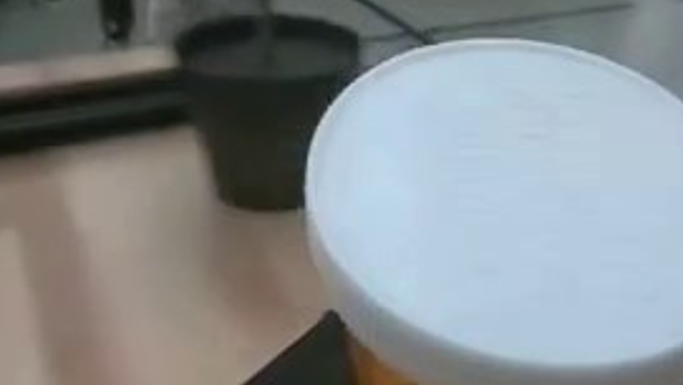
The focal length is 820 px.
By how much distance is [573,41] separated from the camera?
10.686ft

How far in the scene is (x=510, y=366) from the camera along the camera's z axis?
0.224ft

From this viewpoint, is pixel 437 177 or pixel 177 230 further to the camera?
pixel 177 230

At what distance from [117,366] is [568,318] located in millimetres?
362

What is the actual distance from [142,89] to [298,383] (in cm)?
59.5

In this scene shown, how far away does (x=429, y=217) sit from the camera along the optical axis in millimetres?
77

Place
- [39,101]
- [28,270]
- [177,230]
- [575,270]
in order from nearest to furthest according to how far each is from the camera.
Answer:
1. [575,270]
2. [28,270]
3. [177,230]
4. [39,101]

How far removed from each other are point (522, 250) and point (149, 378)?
1.136 ft

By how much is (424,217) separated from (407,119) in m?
0.013

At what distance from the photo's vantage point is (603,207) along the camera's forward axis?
78mm

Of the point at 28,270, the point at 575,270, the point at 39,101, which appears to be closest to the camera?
the point at 575,270

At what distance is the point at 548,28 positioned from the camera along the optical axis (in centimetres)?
336.9

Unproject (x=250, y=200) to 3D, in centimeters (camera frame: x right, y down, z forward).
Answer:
(-5.5, 0.5, 51.9)

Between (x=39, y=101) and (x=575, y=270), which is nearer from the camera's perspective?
(x=575, y=270)

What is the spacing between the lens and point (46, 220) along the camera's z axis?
517 mm

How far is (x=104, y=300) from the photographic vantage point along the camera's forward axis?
1.467 feet

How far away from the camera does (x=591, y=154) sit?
0.082 meters

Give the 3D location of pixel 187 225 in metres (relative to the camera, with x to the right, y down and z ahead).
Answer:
(-0.093, 0.020, 0.513)

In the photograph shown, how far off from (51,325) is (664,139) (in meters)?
0.396

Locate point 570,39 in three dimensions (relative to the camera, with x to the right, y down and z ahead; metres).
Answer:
(0.934, -0.624, 3.280)

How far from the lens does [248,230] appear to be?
1.665 feet

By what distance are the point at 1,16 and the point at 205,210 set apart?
126.06 inches

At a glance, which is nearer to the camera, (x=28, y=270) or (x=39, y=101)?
(x=28, y=270)
